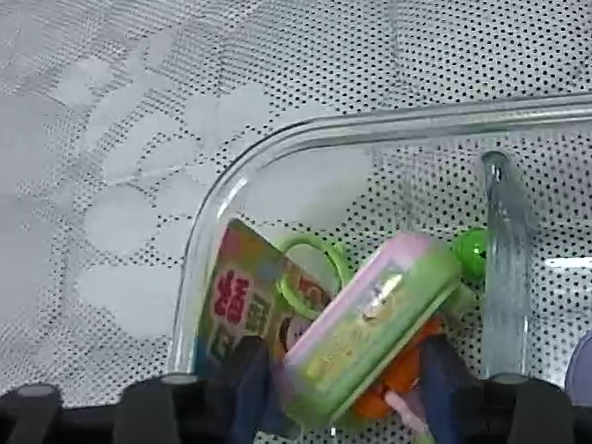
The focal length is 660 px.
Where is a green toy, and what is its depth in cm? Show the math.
Location: (371, 330)
Opposite edges: (286, 415), (443, 240)
Size in pixels = √((443 − 286)² + (415 − 240)²) = 235 px
True size ≈ 5.1 cm
Distance = focal length × true size ÷ size in pixels = 660 × 5.1 ÷ 235 = 14.3 cm
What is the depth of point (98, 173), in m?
0.267
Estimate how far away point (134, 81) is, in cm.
27.8
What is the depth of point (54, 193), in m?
0.275
